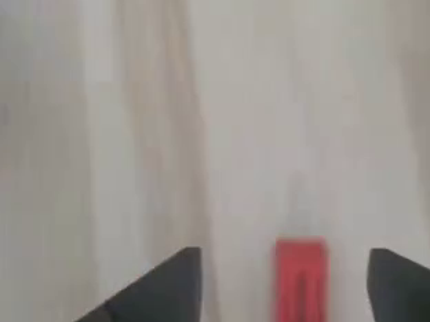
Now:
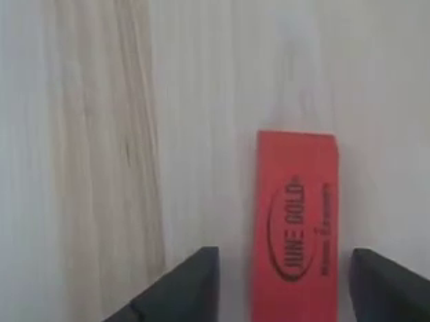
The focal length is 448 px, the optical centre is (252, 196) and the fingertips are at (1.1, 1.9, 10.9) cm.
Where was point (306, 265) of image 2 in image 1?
out of view
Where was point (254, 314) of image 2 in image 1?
out of view
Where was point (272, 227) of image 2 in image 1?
[287, 304]
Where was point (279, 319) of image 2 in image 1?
out of view
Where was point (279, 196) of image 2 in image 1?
[290, 283]
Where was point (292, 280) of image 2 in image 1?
out of view
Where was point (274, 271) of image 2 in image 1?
out of view
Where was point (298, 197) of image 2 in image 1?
[303, 286]
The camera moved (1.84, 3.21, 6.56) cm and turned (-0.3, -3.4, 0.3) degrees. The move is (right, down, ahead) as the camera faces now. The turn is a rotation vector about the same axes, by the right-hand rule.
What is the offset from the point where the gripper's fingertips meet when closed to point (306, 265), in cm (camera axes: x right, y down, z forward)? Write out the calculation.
Same point in image 1: out of view, so can't triangulate
Depth ≈ 9.5 cm
Right of the camera = (x - centre x) × depth / focal length = (306 - 252) × 9.5 / 448 = 1.1 cm
Down from the camera = (y - centre y) × depth / focal length = (265 - 196) × 9.5 / 448 = 1.5 cm
Offset = (right, down, depth) - fingertips = (1.1, 1.5, 9.5) - (1.1, 1.9, 10.9) = (0.0, -0.4, -1.4) cm
If I closed now, would that point be between the fingertips? yes
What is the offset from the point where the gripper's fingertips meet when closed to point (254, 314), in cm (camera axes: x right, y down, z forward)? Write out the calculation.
Same point in image 1: out of view, so can't triangulate
Depth ≈ 9.2 cm
Right of the camera = (x - centre x) × depth / focal length = (254 - 252) × 9.2 / 448 = 0.0 cm
Down from the camera = (y - centre y) × depth / focal length = (314 - 196) × 9.2 / 448 = 2.4 cm
Offset = (right, down, depth) - fingertips = (0.0, 2.4, 9.2) - (1.1, 1.9, 10.9) = (-1.1, 0.5, -1.7) cm
If I closed now, would that point be between the fingertips? yes
